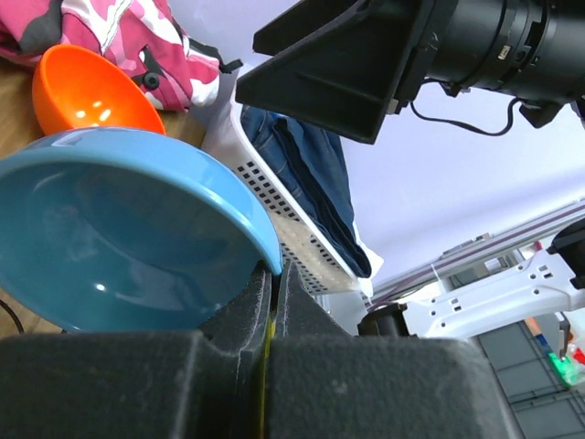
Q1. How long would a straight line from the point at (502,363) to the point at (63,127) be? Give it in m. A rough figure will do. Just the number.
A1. 2.36

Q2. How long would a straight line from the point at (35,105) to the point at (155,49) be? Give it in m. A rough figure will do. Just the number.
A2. 0.20

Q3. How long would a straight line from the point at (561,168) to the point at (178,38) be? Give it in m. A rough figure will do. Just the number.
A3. 0.71

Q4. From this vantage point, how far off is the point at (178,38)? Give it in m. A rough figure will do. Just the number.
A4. 0.44

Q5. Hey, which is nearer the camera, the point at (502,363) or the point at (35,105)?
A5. point at (35,105)

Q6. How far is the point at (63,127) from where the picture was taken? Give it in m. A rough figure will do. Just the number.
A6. 0.25

